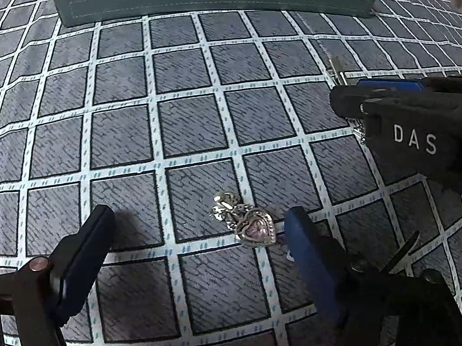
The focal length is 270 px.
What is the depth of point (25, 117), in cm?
15.2
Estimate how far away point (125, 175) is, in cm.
13.3
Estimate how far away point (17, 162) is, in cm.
13.6
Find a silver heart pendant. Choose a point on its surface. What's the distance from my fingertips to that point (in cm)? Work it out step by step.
Where the fingertips would meet: at (199, 208), depth: about 13.1 cm
Silver heart pendant: at (254, 231), depth: about 11.7 cm
Ahead = object depth - fingertip depth = 11.7 - 13.1 = -1.4 cm
Right of the fingertips: about 2.5 cm
Down from the fingertips: about 0.8 cm
Total distance = sqrt(ahead^2 + right^2 + down^2) = sqrt((-1.4)^2 + 2.5^2 + 0.8^2) = 3.0 cm
